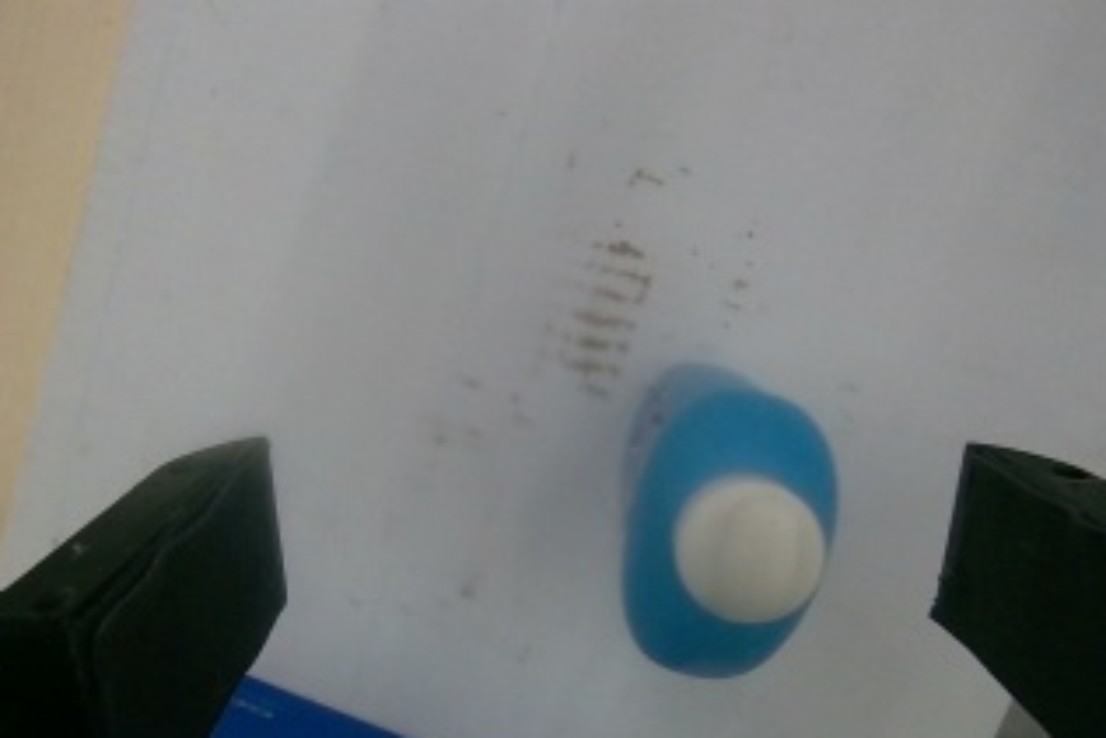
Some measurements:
> What's the white cap's width in centimetres?
3.3
